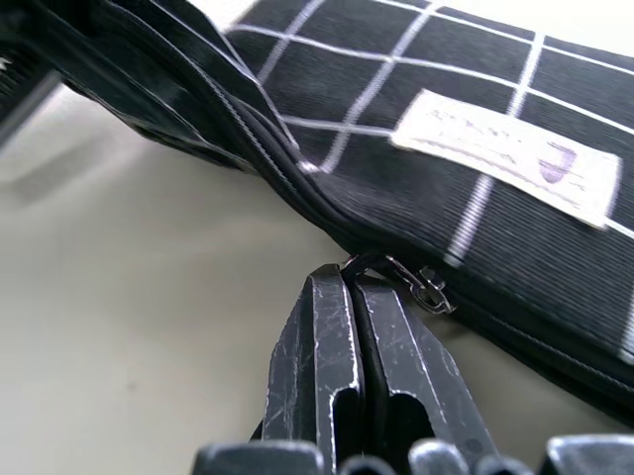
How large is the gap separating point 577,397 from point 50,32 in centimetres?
14.9

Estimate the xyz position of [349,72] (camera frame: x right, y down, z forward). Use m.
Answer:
(0.011, -0.050, 0.118)

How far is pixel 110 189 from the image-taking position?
0.125m

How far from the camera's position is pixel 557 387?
0.289 ft

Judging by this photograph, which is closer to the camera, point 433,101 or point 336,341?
point 336,341

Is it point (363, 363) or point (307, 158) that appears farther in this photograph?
point (307, 158)

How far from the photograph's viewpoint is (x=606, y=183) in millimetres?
94

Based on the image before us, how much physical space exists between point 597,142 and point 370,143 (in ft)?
0.195

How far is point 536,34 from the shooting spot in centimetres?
13.1

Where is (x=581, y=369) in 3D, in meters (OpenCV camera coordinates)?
(0.054, 0.027, 0.078)

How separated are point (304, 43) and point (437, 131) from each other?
0.054m

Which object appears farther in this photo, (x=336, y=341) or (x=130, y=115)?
(x=130, y=115)

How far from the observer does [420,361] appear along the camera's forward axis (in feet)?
0.205

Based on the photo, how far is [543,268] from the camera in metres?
0.082

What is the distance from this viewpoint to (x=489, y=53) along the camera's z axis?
0.397ft

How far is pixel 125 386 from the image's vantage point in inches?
3.73

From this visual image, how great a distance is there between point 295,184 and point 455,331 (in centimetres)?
5.0

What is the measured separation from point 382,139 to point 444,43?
1.88 inches

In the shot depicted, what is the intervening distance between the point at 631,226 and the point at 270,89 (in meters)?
0.098

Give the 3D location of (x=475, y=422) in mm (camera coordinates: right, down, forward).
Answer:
(23, 26, 56)

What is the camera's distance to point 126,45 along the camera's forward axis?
95 millimetres
